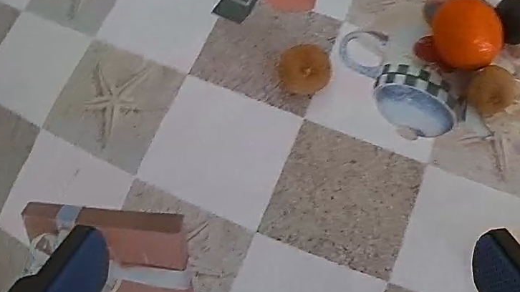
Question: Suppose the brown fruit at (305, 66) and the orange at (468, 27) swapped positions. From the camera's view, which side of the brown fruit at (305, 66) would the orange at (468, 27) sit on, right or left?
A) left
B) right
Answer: A) left

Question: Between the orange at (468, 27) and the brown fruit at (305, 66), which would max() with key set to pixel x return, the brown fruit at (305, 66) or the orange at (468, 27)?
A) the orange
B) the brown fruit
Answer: A) the orange

